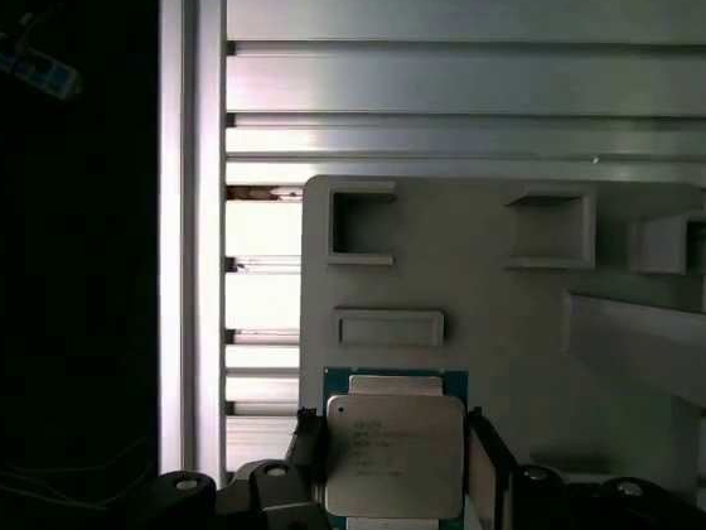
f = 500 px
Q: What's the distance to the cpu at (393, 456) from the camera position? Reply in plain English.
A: Close to 15 cm.
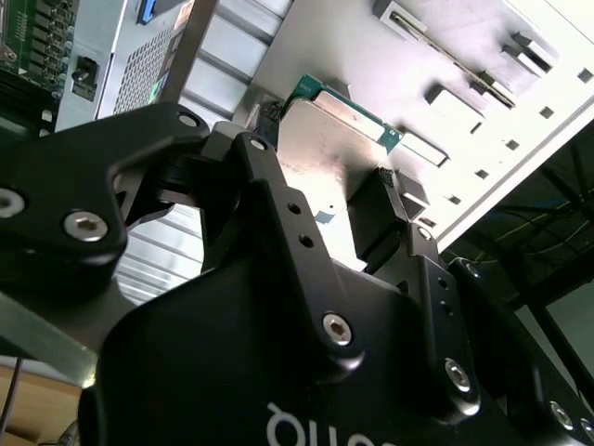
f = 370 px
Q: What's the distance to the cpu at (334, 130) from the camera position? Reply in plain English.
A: Close to 14 cm.
